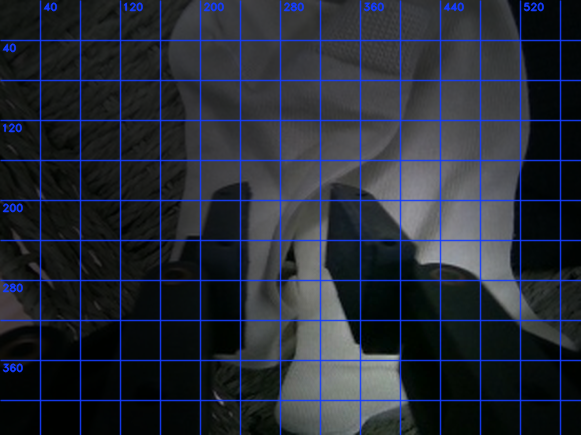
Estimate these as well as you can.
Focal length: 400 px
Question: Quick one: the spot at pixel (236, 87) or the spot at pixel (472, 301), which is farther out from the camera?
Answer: The spot at pixel (236, 87)

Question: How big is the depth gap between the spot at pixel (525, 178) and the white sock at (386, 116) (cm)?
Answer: Approximately 2.4 centimetres

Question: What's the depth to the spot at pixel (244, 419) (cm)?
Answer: Approximately 15.9 centimetres

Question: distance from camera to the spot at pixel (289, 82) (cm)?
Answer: Approximately 12.2 centimetres

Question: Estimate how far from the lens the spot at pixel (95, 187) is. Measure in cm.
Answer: Approximately 15.3 centimetres

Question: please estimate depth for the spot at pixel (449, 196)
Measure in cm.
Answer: Approximately 13.3 centimetres

